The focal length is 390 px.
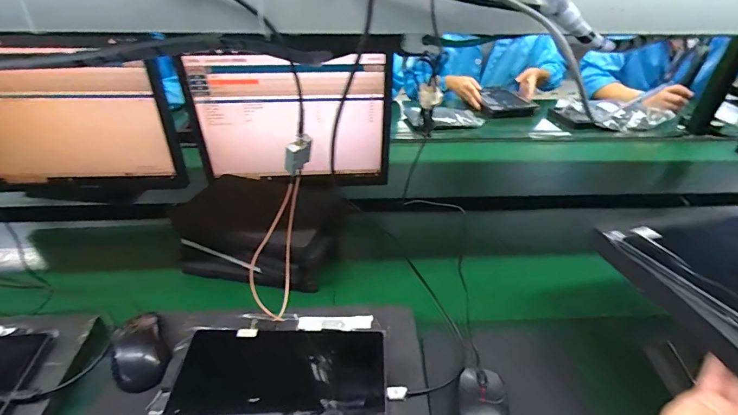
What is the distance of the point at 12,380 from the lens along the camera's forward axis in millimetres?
438

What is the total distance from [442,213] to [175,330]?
0.542 meters

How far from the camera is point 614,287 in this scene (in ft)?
2.094

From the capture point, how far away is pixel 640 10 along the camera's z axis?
0.351m

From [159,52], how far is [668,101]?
135.4cm

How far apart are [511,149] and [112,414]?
1038 millimetres

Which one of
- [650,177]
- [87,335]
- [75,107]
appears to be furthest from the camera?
[650,177]

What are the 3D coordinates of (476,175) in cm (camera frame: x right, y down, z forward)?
(30.0, -9.0, 107.7)

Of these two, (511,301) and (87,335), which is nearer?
(87,335)

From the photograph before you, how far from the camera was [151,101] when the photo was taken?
26.17 inches

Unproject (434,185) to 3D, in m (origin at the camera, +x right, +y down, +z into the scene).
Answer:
(0.182, -0.061, 1.074)

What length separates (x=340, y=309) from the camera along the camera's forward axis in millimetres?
559

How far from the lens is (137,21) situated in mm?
308

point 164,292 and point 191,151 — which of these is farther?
point 191,151

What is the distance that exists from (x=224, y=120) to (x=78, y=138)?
30.8cm

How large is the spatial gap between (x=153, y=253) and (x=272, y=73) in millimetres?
466

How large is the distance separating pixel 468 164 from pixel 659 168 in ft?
2.016

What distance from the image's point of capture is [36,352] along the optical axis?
0.480 meters

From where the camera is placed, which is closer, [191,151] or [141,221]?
[141,221]

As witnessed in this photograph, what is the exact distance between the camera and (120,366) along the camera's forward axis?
18.70 inches

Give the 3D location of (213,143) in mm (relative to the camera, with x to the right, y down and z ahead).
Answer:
(-292, -121, 727)

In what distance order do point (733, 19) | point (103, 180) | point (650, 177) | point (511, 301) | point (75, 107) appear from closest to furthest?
point (733, 19)
point (511, 301)
point (75, 107)
point (103, 180)
point (650, 177)

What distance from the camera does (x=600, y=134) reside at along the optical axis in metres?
1.150
